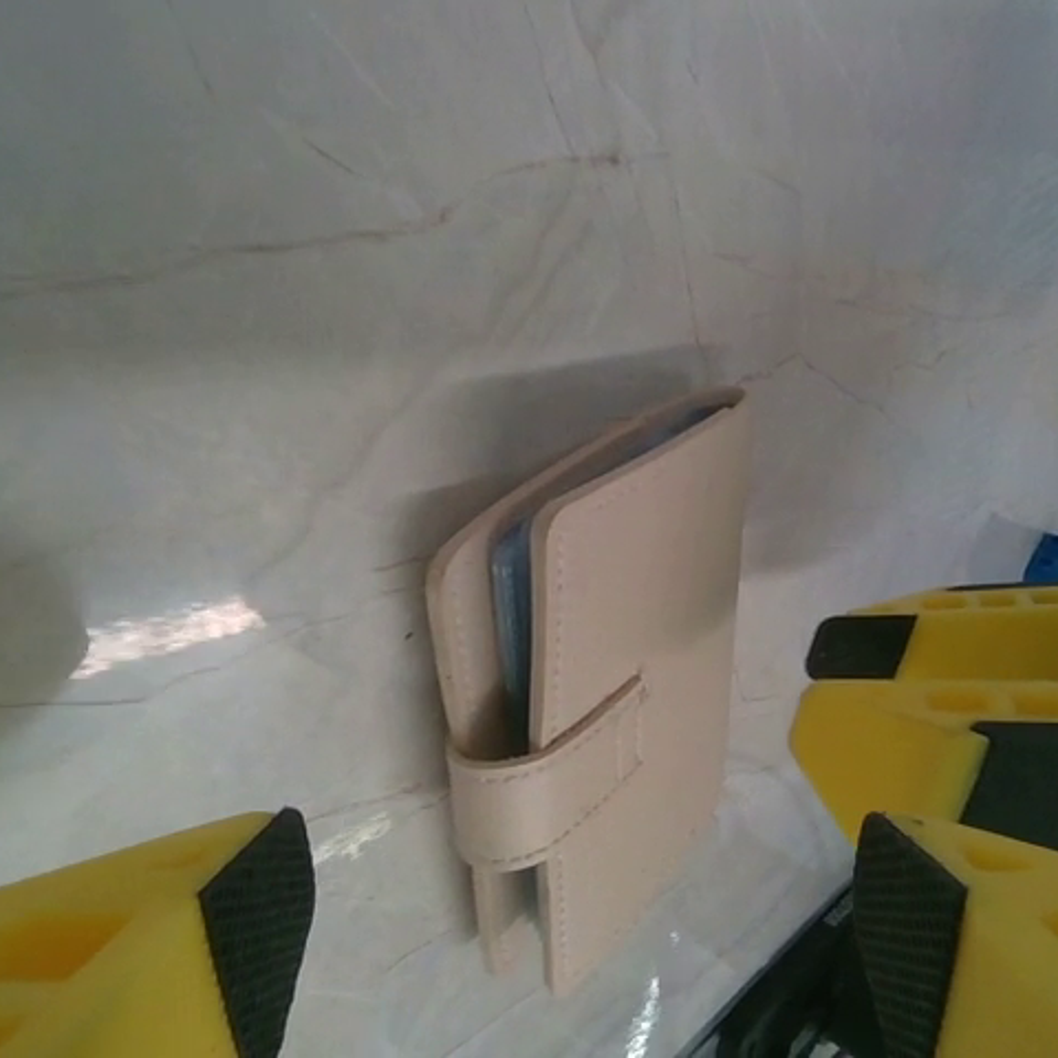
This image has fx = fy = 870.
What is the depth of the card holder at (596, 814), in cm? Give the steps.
True size ≈ 10.4 cm
Edge pixels: (551, 985), (595, 441)
Size in the image = √((595 − 551)² + (985 − 441)²) = 546 px
Depth = focal length × true size ÷ size in the image = 870 × 10.4 ÷ 546 = 16.6 cm
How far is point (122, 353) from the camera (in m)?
0.093
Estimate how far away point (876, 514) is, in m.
0.278
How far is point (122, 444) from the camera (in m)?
0.096
